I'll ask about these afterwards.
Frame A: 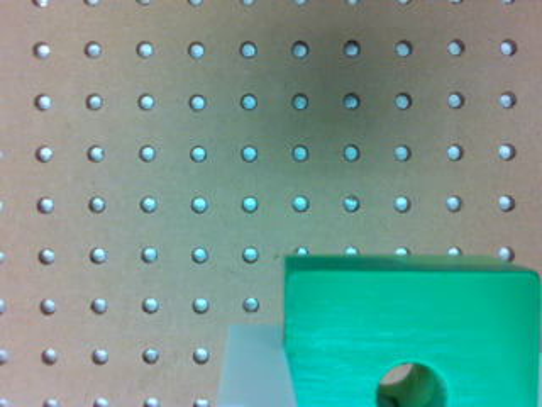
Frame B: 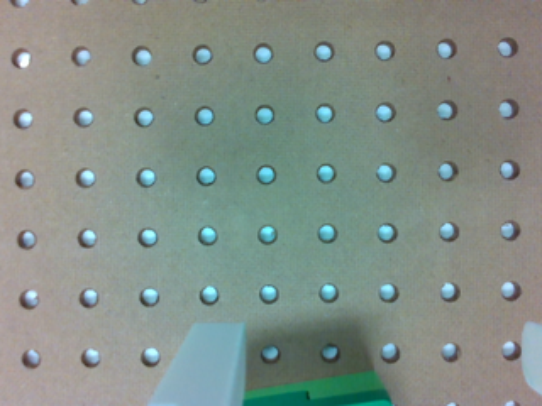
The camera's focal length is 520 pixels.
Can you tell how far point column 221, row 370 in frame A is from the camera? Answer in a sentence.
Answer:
Seen from the camera, point column 221, row 370 in frame A lies at a depth of 25.2 centimetres.
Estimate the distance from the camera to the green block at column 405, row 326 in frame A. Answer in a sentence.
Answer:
As far as I can tell, the green block at column 405, row 326 in frame A is 11.4 centimetres from the camera.
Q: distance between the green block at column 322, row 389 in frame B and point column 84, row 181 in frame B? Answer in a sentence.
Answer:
Taking depth into account, the green block at column 322, row 389 in frame B and point column 84, row 181 in frame B are 12.6 centimetres apart.
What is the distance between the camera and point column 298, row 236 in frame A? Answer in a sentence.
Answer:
The camera is separated from point column 298, row 236 in frame A by 24.9 centimetres.
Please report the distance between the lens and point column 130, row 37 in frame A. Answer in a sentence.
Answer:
From where the picture was taken, point column 130, row 37 in frame A is about 24.5 centimetres away.
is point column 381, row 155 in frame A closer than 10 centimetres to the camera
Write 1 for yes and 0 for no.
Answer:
0
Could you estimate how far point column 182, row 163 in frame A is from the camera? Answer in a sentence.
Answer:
From the lens, point column 182, row 163 in frame A is about 24.7 centimetres away.
